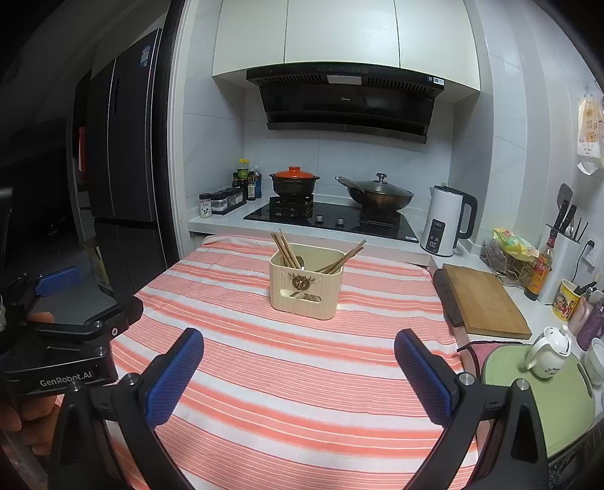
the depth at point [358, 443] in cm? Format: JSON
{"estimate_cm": 26.2}
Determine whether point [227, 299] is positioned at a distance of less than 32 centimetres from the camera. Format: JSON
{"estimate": false}
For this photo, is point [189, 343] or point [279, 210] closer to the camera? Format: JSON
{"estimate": "point [189, 343]"}
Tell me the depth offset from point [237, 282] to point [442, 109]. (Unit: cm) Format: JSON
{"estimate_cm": 26.1}
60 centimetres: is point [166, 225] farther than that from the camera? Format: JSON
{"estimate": true}
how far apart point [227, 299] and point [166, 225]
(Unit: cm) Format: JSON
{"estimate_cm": 60.7}
